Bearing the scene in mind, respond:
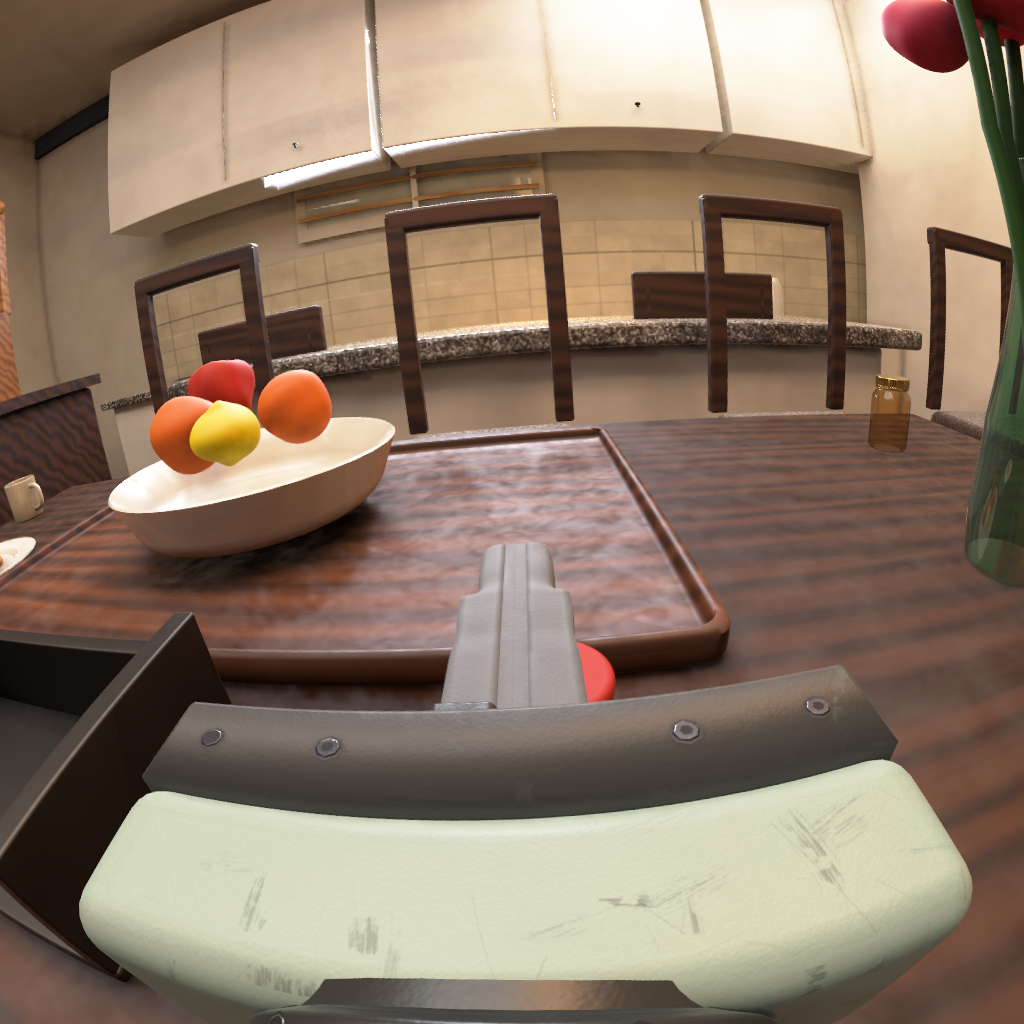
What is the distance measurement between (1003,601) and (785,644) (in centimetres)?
23.4

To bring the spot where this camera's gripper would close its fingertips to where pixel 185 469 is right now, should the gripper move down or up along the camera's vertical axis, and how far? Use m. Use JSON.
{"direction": "up", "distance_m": 0.065}

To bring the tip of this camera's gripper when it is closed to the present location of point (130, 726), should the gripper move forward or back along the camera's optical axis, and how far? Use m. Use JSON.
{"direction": "forward", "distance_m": 0.022}

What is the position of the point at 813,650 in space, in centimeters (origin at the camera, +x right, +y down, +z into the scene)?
(20.8, 9.6, 31.6)

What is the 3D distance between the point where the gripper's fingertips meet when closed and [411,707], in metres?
0.19

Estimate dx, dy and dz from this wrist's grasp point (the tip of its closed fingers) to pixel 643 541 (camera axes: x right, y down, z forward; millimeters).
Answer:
(119, 9, 314)

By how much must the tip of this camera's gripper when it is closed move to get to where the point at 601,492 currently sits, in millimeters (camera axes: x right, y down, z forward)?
(101, -41, 443)

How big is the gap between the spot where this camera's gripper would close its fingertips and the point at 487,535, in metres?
0.36

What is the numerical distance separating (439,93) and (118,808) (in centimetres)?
267.7

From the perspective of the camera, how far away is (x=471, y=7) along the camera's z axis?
1.69 metres

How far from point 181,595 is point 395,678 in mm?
276

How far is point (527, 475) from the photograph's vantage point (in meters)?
0.69

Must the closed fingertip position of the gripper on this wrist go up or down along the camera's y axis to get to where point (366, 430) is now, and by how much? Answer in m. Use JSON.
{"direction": "up", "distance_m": 0.128}

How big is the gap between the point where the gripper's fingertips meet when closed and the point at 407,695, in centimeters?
20.2

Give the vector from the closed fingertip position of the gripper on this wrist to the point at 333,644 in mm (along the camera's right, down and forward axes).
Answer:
(-132, 78, 199)

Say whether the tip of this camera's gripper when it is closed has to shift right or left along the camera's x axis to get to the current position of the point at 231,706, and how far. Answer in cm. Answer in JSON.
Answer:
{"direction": "left", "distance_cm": 4.9}

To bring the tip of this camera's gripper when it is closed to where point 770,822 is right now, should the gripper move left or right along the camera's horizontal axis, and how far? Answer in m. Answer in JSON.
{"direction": "right", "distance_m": 0.027}

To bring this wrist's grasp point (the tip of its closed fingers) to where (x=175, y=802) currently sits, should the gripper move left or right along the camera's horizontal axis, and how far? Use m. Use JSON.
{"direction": "left", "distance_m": 0.049}

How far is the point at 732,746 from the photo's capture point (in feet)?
0.20

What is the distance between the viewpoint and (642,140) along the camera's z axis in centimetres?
211.9
